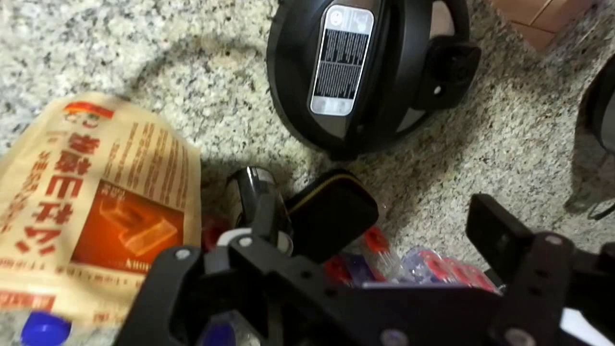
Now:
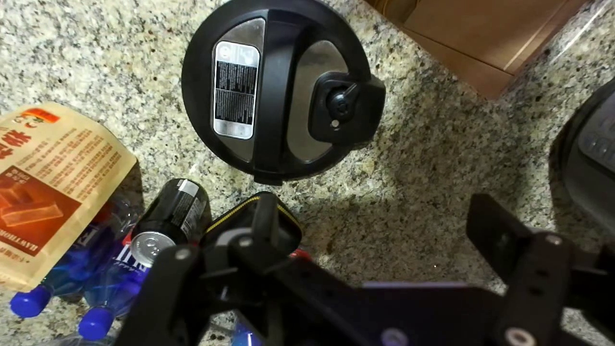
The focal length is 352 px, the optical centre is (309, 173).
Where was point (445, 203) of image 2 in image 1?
[494, 157]
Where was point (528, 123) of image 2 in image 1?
[571, 75]
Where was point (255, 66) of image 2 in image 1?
[368, 33]
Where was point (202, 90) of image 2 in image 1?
[307, 64]
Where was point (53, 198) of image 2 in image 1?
[157, 212]
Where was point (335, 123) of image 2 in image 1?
[438, 89]
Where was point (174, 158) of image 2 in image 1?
[241, 145]
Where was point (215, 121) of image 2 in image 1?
[313, 98]
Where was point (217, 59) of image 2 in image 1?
[326, 27]
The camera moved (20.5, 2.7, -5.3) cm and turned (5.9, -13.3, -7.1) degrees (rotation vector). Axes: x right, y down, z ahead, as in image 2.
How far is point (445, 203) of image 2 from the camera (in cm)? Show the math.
In image 1: (494, 157)
Lens distortion: small
With the camera's turn undone = (494, 157) rotated by (-5.9, 13.3, 7.1) degrees = (615, 227)
Shift in x = 615 - 445 = 170 px
Pixels from centre = 615 - 309 = 306 px
Depth = (focal length * move right - pixels from centre * move ahead) / shift = (352 * 20.5 - 306 * (-5.3)) / 170 = (7216 - (-1621.8)) / 170 = 8837.8 / 170 = 52.0 cm
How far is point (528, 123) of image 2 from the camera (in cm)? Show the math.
In image 1: (571, 75)
Lens distortion: small
With the camera's turn undone = (571, 75) rotated by (-5.9, 13.3, 7.1) degrees = (731, 140)
Shift in x = 731 - 528 = 203 px
Pixels from centre = 731 - 309 = 422 px
Depth = (focal length * move right - pixels from centre * move ahead) / shift = (352 * 20.5 - 422 * (-5.3)) / 203 = (7216 - (-2236.6)) / 203 = 9452.6 / 203 = 46.6 cm
